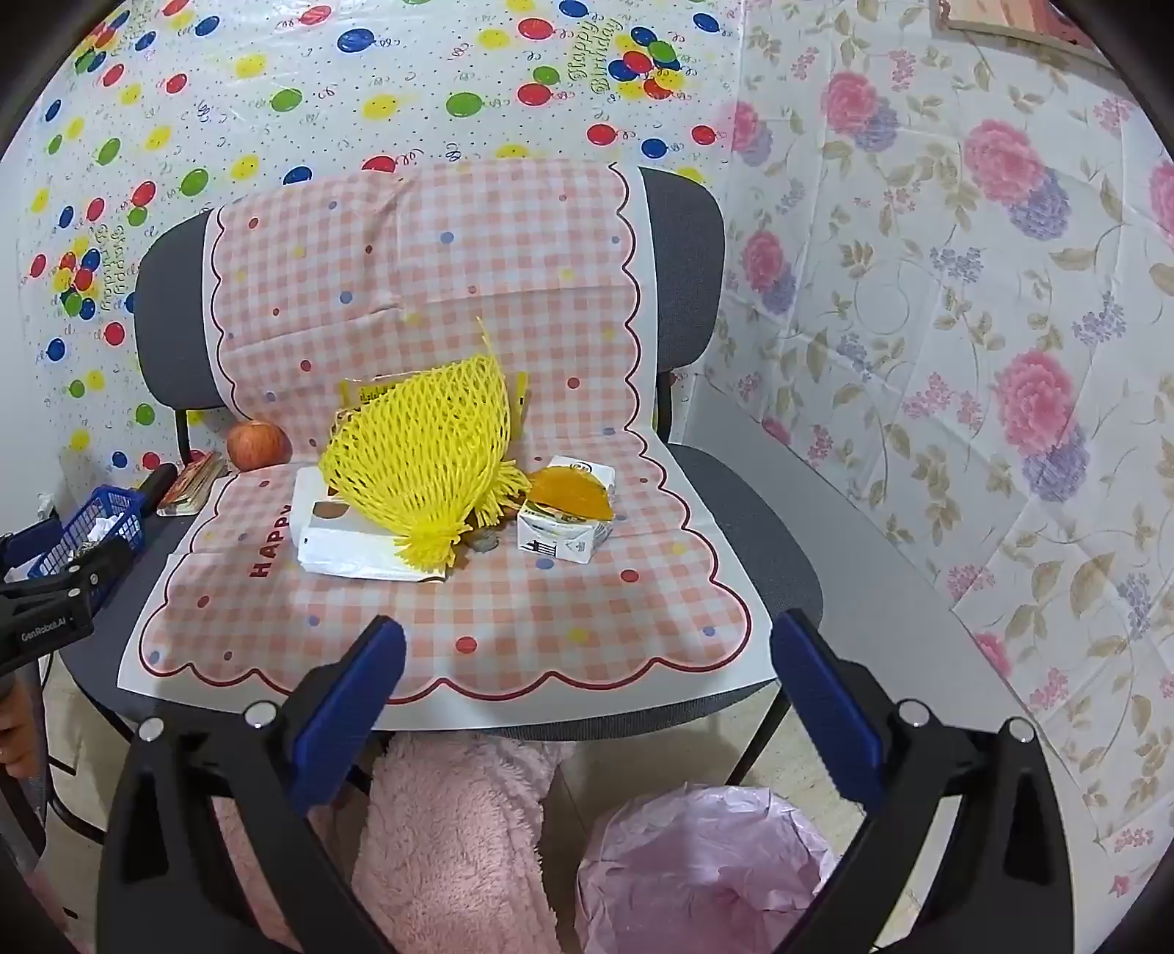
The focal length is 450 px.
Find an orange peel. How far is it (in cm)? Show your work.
Pixel: (569, 496)
Edge pixels: (529, 482), (609, 502)
Span in the image = √((609 - 529)² + (502 - 482)²) = 82 px
True span ≈ 7.5 cm
Depth = focal length · true span / span in the image = 450 · 7.5 / 82 = 41.2 cm
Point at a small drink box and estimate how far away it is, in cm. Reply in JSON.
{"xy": [566, 533], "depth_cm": 37.4}
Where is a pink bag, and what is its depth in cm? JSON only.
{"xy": [698, 867], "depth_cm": 36.9}
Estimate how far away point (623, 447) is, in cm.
56.5
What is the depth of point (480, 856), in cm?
23.3
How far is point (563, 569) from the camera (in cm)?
38.4
